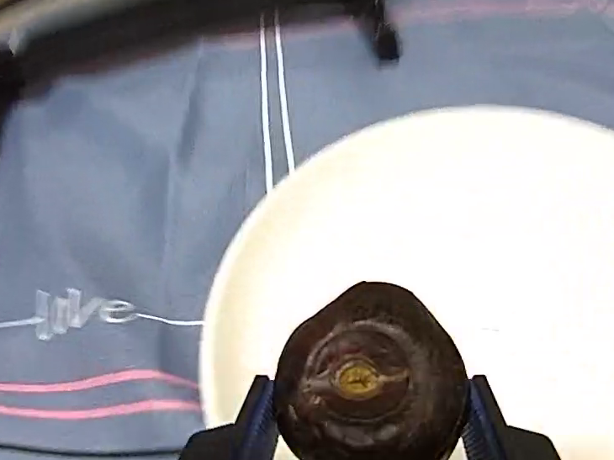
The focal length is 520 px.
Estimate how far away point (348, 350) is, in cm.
11.2
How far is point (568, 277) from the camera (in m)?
0.232
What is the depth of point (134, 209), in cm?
27.3
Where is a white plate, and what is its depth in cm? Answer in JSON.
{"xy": [584, 273], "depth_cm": 23.2}
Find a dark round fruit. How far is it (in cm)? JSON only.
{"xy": [369, 380], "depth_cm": 10.8}
